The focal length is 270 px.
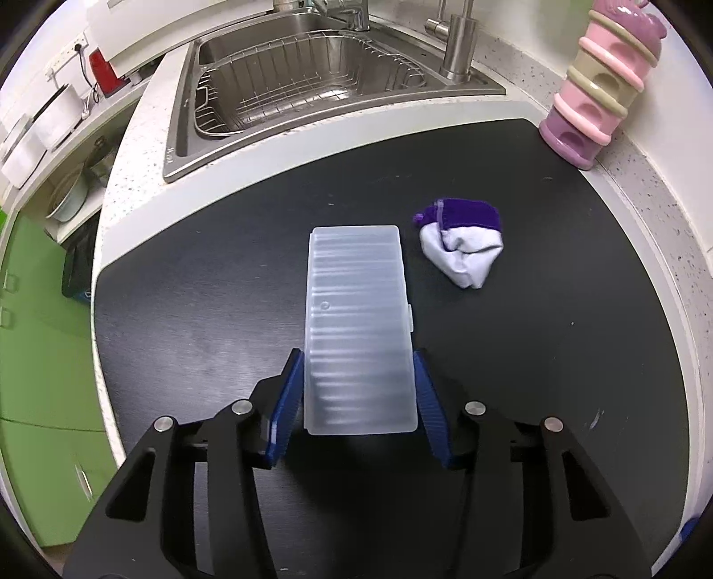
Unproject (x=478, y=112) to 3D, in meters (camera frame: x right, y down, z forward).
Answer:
(0.126, -0.182, 0.219)

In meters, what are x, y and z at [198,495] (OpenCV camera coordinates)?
(-0.088, 0.116, 0.101)

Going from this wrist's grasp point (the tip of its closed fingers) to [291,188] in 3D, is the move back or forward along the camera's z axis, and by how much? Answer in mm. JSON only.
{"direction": "forward", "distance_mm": 44}

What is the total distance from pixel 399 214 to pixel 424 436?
129 mm

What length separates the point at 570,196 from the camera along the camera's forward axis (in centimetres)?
17.8

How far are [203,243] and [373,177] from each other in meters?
0.12

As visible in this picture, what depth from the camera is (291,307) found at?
0.14 metres

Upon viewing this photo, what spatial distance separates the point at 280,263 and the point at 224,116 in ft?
1.08

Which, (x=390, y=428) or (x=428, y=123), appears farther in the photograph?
(x=428, y=123)

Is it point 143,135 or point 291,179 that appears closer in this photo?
point 291,179

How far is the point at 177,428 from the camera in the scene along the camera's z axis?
62 millimetres

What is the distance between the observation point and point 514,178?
18.2cm

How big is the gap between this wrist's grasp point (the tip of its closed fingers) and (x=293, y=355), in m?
0.03

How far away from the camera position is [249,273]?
0.496 feet

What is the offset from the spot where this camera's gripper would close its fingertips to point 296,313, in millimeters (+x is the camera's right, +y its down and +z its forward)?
(-31, -21, 12)

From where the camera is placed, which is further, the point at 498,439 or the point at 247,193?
the point at 247,193

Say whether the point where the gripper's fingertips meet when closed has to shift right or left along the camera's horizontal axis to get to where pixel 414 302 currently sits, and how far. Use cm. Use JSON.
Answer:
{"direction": "right", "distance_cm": 3.1}

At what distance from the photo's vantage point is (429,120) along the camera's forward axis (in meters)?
0.21

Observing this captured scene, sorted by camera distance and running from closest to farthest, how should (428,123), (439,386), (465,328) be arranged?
(439,386)
(465,328)
(428,123)

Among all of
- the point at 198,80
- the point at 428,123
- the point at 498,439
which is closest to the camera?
the point at 498,439

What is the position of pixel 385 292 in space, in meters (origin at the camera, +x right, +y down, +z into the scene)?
(0.014, 0.002, 0.130)

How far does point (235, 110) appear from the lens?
39.0 cm

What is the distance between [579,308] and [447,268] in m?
0.11

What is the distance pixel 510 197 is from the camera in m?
0.17

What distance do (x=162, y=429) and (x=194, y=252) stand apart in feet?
0.42

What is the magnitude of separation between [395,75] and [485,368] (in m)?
0.39

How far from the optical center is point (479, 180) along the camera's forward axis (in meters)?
0.18
